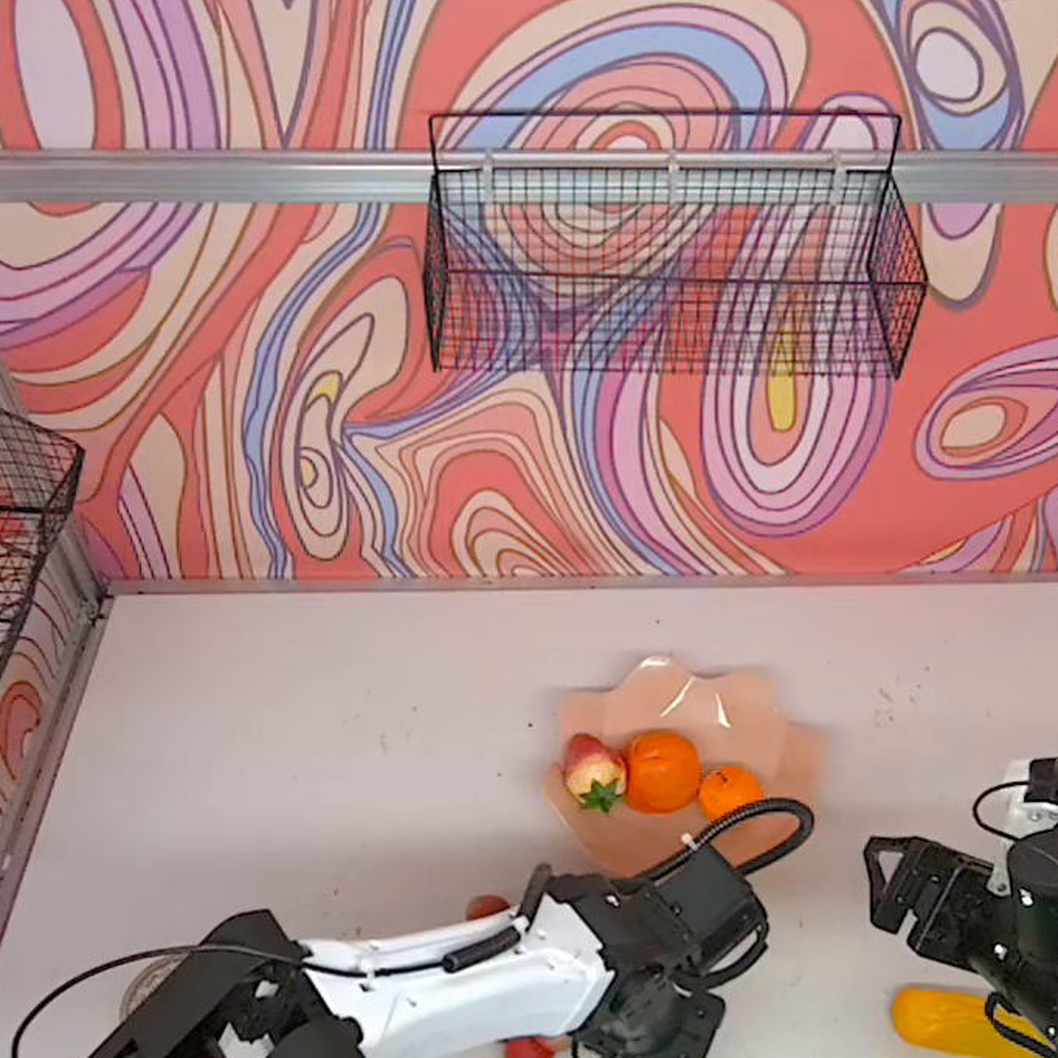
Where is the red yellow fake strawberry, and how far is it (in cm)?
(591, 771), 98.7 cm
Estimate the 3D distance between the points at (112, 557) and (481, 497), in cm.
41.5
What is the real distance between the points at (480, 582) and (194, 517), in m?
0.311
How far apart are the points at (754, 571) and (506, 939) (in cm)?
78.8
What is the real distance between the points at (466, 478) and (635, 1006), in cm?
68.6
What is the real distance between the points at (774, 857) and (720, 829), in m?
0.085
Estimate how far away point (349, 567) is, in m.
1.260
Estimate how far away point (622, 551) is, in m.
1.261
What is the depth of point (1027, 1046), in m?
0.654
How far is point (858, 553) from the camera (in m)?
1.265
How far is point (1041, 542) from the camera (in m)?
1.259
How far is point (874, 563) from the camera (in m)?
1.278
